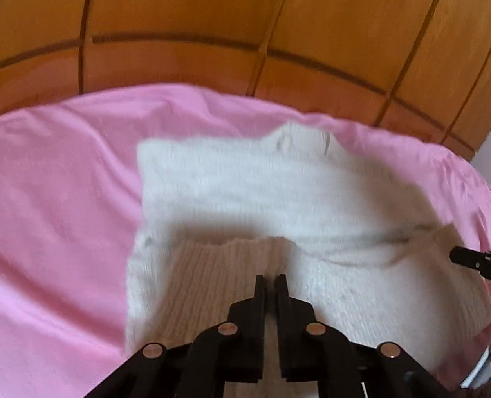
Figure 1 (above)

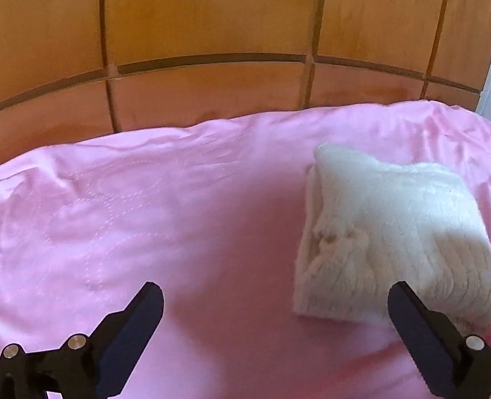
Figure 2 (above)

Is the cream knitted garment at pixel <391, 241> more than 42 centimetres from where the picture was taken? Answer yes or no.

No

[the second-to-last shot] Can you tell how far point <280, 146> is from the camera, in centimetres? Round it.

34

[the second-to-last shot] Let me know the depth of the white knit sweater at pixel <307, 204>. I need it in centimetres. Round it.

26

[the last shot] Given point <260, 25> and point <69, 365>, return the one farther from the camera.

point <260, 25>

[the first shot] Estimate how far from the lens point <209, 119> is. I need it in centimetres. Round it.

41

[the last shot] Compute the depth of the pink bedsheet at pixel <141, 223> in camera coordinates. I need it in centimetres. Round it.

29

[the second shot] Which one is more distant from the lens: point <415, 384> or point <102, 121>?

point <102, 121>

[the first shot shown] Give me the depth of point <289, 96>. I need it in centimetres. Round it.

53

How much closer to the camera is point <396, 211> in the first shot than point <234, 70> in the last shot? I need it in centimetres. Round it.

16

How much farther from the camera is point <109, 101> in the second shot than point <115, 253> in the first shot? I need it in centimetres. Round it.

23

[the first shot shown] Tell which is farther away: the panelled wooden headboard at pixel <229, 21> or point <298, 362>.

panelled wooden headboard at pixel <229, 21>

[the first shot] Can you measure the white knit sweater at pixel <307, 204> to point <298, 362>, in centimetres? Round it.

21

